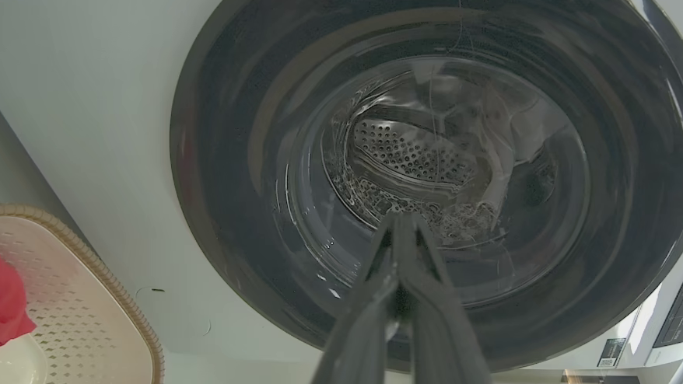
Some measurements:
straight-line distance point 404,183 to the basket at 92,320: 40 cm
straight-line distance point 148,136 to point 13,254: 17 cm
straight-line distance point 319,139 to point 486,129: 17 cm
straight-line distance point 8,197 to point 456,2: 52 cm
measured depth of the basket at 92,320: 47 cm
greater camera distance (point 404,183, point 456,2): Point 404,183
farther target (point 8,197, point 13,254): Point 8,197
